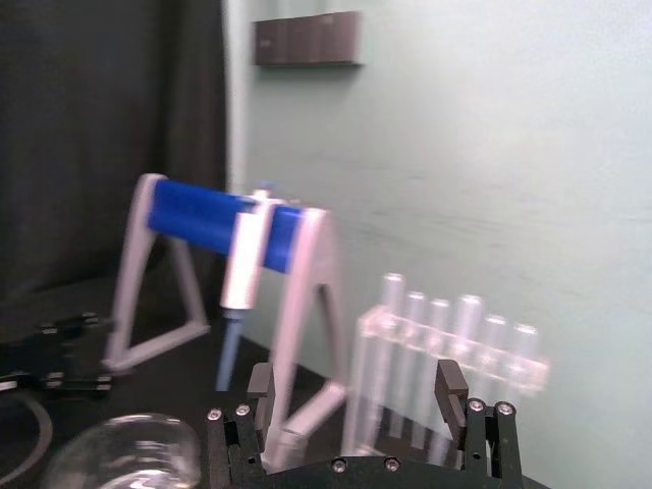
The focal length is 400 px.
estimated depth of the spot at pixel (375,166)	32.2 inches
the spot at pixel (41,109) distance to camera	27.7 inches
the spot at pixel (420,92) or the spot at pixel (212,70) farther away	the spot at pixel (212,70)
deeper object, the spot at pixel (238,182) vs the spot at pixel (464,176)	the spot at pixel (238,182)
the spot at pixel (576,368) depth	26.7 inches
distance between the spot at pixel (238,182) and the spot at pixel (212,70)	10.8 inches
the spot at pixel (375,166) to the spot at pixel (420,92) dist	6.5 inches
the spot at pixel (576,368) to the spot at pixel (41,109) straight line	40.8 inches
